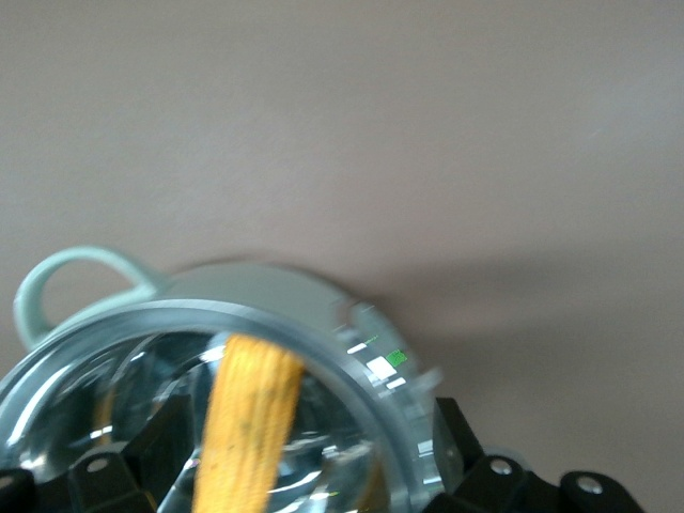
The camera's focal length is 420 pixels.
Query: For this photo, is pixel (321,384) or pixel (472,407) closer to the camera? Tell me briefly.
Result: Pixel (321,384) is in front.
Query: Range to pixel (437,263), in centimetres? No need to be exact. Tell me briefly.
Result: It's roughly 32 cm from the lens.
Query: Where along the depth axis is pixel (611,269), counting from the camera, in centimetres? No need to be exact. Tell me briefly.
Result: It's about 32 cm away.
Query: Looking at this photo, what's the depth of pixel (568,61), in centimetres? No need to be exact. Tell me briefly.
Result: It's about 31 cm away.
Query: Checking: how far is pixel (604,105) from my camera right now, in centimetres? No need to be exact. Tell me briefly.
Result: It's roughly 31 cm from the lens.
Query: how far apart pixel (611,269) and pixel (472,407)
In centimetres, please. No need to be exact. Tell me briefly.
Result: Straight line: 15 cm.
